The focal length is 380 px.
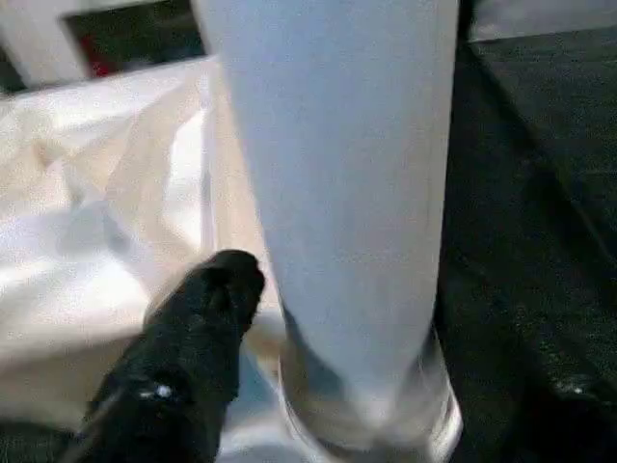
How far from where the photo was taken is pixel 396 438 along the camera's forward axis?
100 millimetres

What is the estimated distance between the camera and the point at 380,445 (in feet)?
0.331
